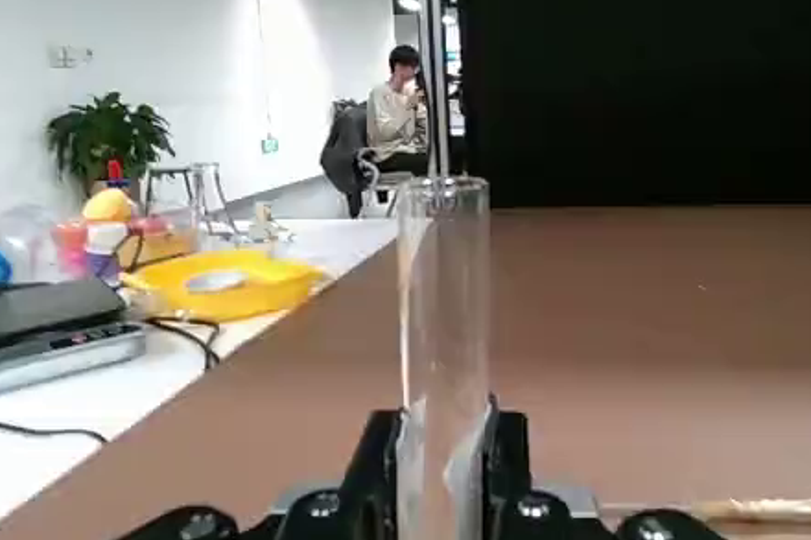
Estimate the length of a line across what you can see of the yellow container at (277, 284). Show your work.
Physical size ≈ 18.1 cm
Opposite edges: (149, 293), (322, 274)
Size in the image = √((322 − 149)² + (293 − 274)²) = 174 px
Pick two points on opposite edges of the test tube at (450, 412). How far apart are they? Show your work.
Physical size ≈ 1.6 cm
Opposite edges: (406, 412), (487, 412)
Size in the image = 487 − 406 = 81 px
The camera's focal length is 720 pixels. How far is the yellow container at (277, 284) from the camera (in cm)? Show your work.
Distance from the camera = focal length × physical size ÷ size in the image = 720 × 18.1 ÷ 174 = 74.9 cm
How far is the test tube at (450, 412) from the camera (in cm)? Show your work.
Distance from the camera = focal length × physical size ÷ size in the image = 720 × 1.6 ÷ 81 = 14.2 cm
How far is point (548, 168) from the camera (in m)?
1.33
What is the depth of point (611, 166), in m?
1.31
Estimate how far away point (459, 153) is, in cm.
134.8
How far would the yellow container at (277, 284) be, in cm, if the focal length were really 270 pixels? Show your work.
Distance from the camera = focal length × physical size ÷ size in the image = 270 × 18.1 ÷ 174 = 28.1 cm
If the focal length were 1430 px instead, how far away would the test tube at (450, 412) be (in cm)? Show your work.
Distance from the camera = focal length × physical size ÷ size in the image = 1430 × 1.6 ÷ 81 = 28.2 cm
